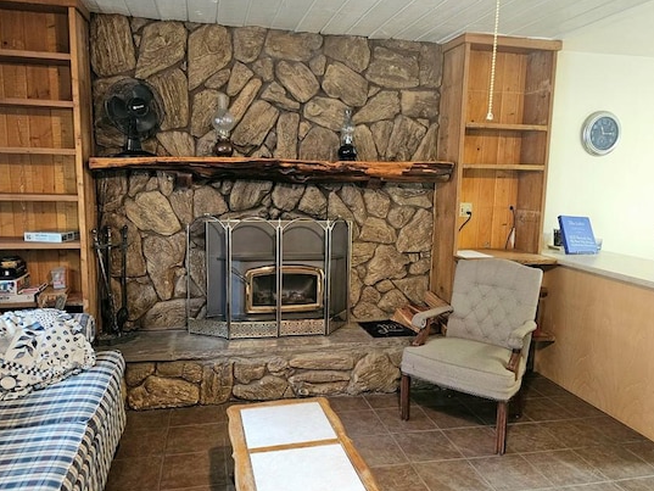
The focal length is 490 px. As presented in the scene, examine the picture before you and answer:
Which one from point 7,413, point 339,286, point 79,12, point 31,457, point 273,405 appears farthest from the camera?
point 339,286

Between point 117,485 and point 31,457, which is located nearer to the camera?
point 31,457

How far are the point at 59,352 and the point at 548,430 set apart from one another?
2.64m

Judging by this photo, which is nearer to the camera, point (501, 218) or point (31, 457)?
point (31, 457)

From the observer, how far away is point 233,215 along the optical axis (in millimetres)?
3361

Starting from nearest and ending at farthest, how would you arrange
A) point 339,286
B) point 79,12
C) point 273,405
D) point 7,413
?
1. point 7,413
2. point 273,405
3. point 79,12
4. point 339,286

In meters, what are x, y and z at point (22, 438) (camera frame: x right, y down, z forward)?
(-1.06, 0.67, 1.66)

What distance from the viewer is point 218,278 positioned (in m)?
3.24

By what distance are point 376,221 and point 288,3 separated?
156cm

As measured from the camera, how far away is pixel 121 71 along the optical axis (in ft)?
10.2

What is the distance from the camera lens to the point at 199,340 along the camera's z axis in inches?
124

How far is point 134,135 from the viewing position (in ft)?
10.0

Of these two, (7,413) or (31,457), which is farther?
(7,413)

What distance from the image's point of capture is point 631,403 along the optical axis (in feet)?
9.46

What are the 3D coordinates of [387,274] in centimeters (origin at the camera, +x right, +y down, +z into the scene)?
(45, 22, 368)

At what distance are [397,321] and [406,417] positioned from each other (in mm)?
816

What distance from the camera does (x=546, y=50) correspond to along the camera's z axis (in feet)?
11.6

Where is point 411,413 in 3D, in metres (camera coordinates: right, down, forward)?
(0.52, 1.03, 3.00)

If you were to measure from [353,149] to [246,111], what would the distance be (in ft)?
2.54

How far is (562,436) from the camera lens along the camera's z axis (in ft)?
9.08

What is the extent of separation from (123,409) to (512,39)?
3.39 m

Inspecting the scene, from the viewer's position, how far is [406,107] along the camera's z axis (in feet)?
11.8

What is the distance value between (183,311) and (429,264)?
73.0 inches
